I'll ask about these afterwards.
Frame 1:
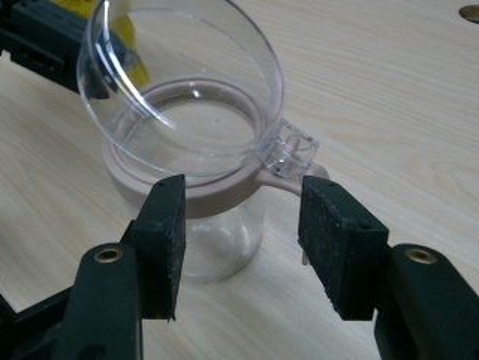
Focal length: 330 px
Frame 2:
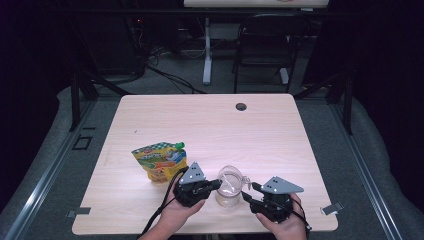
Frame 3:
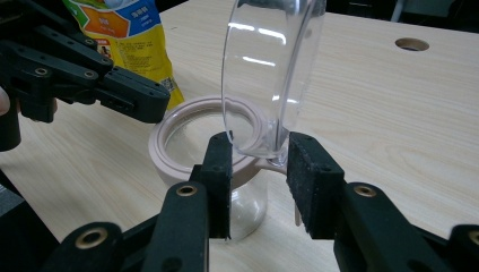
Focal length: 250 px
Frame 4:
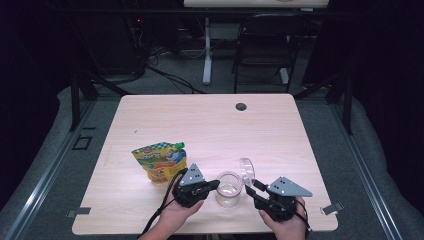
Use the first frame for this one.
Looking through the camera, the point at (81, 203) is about 9 inches away.
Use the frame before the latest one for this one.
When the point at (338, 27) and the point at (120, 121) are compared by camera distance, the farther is the point at (338, 27).
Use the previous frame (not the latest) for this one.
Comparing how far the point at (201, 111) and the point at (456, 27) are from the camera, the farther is the point at (456, 27).
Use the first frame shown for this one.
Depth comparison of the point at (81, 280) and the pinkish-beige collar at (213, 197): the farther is the pinkish-beige collar at (213, 197).
